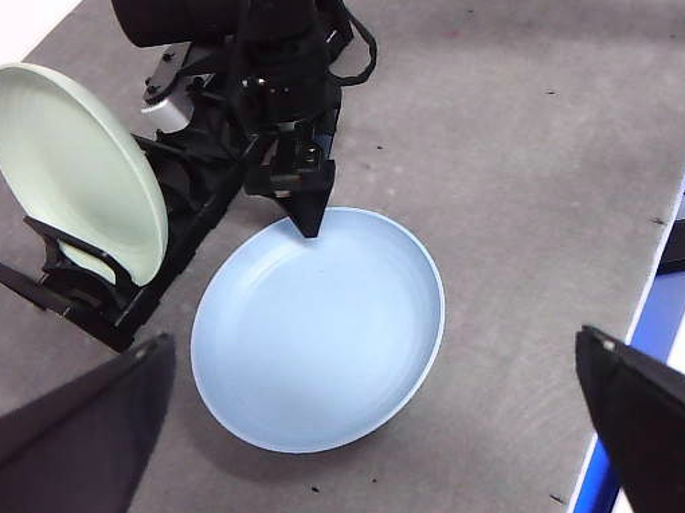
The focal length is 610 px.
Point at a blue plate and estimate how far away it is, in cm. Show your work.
Location: (320, 333)
Edge pixels: (213, 417), (421, 244)
Size in the image = √((421 − 213)² + (417 − 244)²) = 271 px
Actual size ≈ 20.0 cm
Depth = focal length × actual size / size in the image = 610 × 20.0 / 271 = 45.0 cm
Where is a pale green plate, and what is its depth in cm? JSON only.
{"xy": [73, 165], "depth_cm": 51.8}
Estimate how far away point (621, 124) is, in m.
0.526
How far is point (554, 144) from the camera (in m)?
0.530
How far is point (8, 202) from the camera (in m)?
0.648
